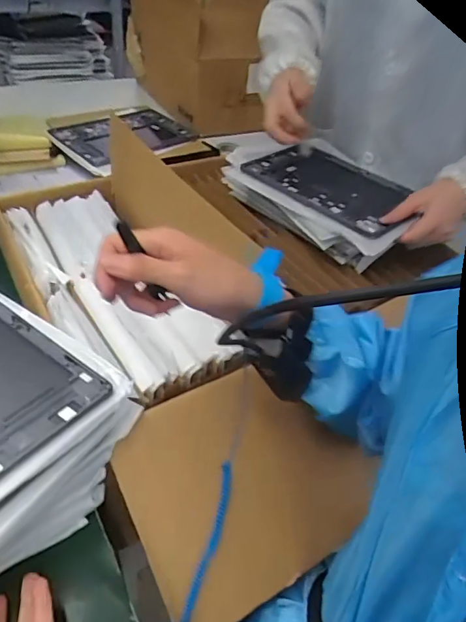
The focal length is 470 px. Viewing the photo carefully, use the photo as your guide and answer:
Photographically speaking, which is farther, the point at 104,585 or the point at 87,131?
the point at 87,131

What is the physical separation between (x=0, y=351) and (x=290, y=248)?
424mm

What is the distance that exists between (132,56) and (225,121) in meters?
0.408

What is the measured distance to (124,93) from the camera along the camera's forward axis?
1199 mm

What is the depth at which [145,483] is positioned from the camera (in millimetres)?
446

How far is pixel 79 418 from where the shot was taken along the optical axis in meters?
0.391

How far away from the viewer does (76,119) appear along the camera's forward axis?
98.0cm

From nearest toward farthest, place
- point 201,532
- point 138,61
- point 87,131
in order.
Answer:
point 201,532 < point 87,131 < point 138,61

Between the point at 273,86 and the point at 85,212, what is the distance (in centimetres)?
34.1

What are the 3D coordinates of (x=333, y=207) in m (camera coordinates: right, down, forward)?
(0.146, -0.150, 0.685)

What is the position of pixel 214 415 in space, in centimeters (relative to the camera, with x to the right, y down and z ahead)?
(-1.9, 10.5, 47.7)

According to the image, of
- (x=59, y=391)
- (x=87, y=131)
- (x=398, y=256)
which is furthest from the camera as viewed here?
(x=87, y=131)

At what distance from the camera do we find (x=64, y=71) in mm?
1802

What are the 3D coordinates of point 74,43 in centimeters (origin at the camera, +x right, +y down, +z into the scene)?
(-59.6, -100.7, 178.1)

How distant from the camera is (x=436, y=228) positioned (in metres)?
0.629

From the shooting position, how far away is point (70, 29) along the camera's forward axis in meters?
1.989

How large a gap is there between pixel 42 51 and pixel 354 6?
137.0 cm

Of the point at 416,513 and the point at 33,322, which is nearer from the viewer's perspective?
the point at 416,513

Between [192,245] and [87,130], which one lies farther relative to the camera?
[87,130]

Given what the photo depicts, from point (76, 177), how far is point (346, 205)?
522 millimetres

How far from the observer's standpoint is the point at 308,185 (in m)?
0.724

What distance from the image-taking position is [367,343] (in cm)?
43.9

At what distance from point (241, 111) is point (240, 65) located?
9.2cm
